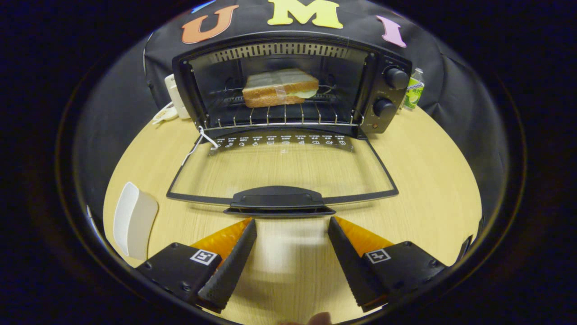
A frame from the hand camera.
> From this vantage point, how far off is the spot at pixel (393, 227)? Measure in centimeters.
Estimated at 12.9 centimeters.
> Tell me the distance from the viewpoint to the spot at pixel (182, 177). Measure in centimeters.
Roughly 17.3 centimeters.
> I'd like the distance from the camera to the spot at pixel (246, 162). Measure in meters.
Roughly 0.203 meters.
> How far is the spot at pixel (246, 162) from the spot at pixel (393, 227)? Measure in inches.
They're about 8.9 inches apart.
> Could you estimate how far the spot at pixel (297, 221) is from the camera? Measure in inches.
Maybe 5.7 inches.
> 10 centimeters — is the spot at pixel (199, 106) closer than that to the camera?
Nope
